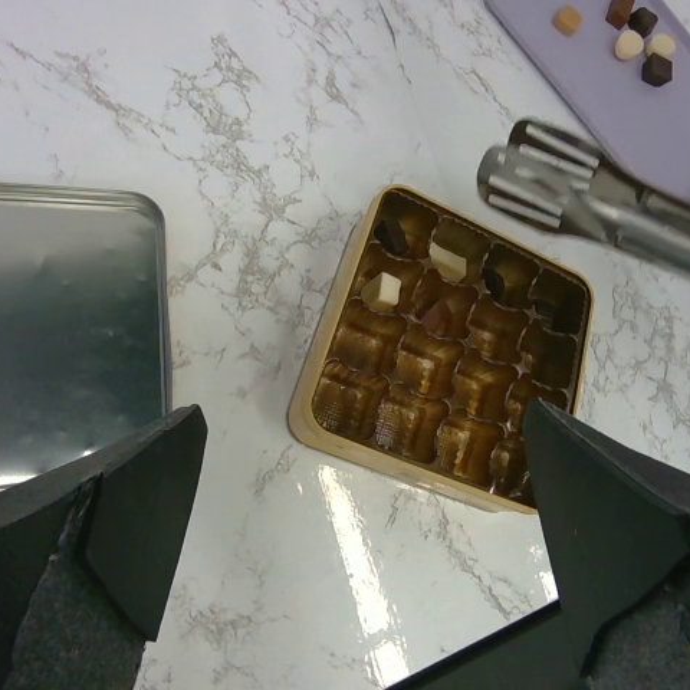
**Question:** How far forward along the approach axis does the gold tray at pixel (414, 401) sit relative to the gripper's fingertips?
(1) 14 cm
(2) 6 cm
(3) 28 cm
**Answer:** (1)

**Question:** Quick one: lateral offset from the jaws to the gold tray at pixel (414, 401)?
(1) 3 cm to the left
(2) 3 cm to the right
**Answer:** (2)

